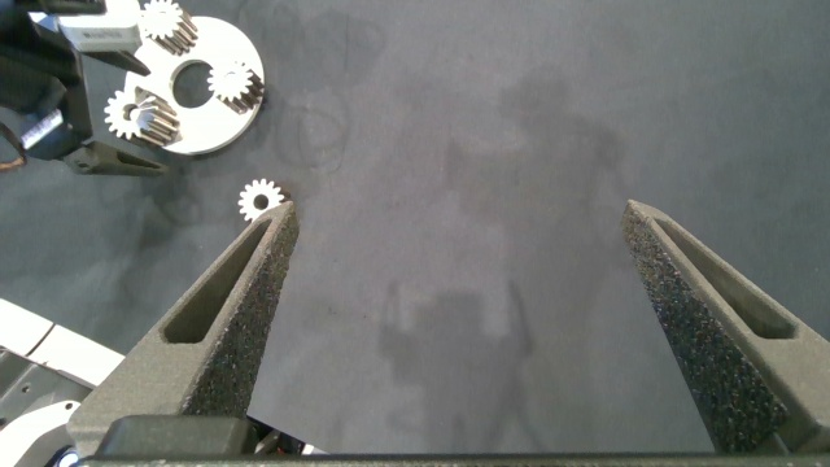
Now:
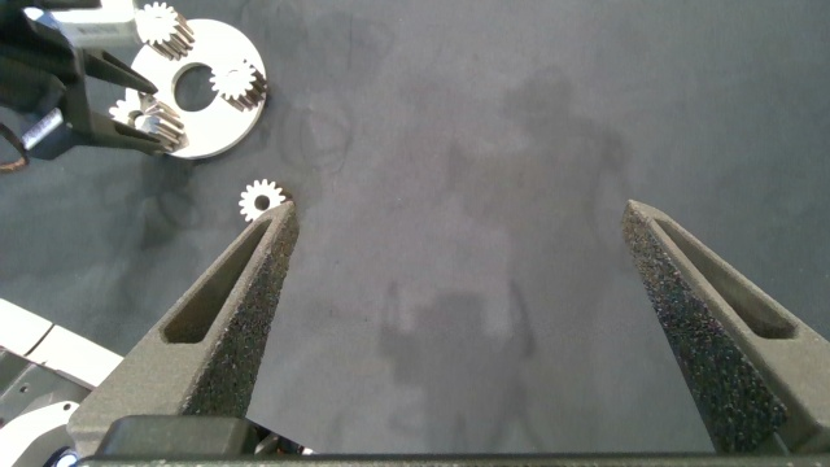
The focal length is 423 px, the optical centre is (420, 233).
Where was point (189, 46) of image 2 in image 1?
[192, 42]
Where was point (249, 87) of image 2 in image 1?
[245, 90]
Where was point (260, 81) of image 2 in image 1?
[256, 84]
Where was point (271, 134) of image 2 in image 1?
[268, 132]
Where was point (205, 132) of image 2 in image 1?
[201, 130]
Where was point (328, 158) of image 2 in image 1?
[326, 158]
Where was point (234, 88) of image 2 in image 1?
[230, 91]
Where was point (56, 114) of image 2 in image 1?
[56, 115]
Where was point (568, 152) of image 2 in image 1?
[563, 150]
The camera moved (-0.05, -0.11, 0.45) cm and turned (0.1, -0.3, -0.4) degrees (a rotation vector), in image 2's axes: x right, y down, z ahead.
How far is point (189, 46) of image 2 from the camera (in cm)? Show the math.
In image 1: (192, 42)
Lens distortion: small
Corrected for the turn = (192, 42) rotated by (-0.1, 0.3, 0.4) degrees = (196, 42)
Disparity in x = 196 - 189 = 7 px, too small to triangulate
Depth ≈ 40.4 cm
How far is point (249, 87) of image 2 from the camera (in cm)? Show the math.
In image 1: (245, 90)
Lens distortion: small
Corrected for the turn = (245, 90) rotated by (-0.1, 0.3, 0.4) degrees = (249, 90)
Disparity in y = 90 - 87 = 3 px, too small to triangulate
Depth ≈ 37.8 cm
